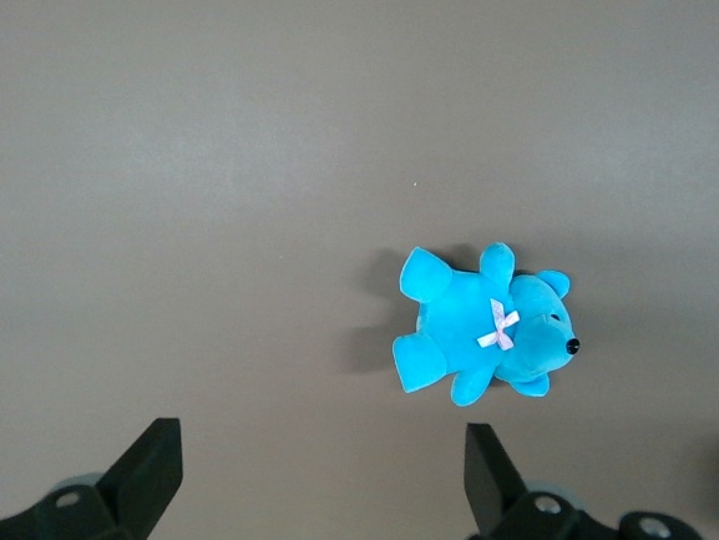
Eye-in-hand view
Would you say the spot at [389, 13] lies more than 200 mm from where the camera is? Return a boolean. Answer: True
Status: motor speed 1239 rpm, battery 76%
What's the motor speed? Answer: 1239 rpm
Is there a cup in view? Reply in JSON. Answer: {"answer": "no"}
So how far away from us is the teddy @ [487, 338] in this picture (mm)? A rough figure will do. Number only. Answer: 474
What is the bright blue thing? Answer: A plush teddy bear
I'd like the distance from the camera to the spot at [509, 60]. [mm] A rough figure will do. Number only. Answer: 512
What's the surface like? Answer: It is a plain, smooth, greyish-beige surface with a slight sheen.
